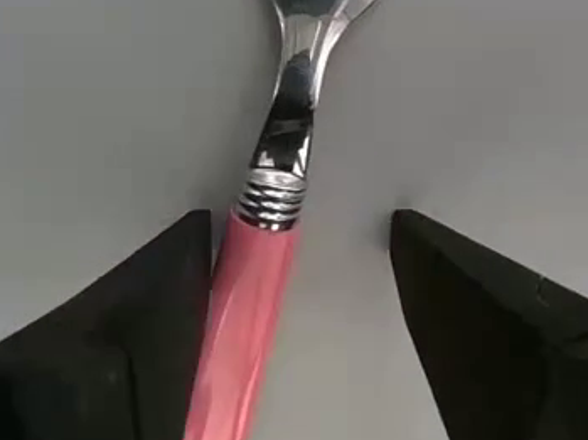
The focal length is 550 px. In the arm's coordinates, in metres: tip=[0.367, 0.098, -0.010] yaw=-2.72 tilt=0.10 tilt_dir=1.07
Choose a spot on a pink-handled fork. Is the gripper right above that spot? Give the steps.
Pink-handled fork: pixel (275, 166)
Spot straight below the gripper: (319, 242)
Offset right in the image ≈ -0.008 m
Offset up in the image ≈ 0.021 m
Image right, in the arm's axes = (cos(yaw), sin(yaw)) = (cos(-2.72), sin(-2.72)) = (-0.912, -0.409)
Image up, in the arm's axes = (-sin(yaw), cos(yaw)) = (0.409, -0.912)
Move = offset right × image right + offset up × image up = -0.008 × (-0.912, -0.409) + 0.021 × (0.409, -0.912) = (0.016, -0.016) m
Goal = tip + move = (0.367, 0.098) + (0.016, -0.016) = (0.383, 0.082) m
Length of the move = √(0.016² + (-0.016)²) = 0.023 m
Lined up (within 0.02 m)? 0.023 ≥ 0.02, so no
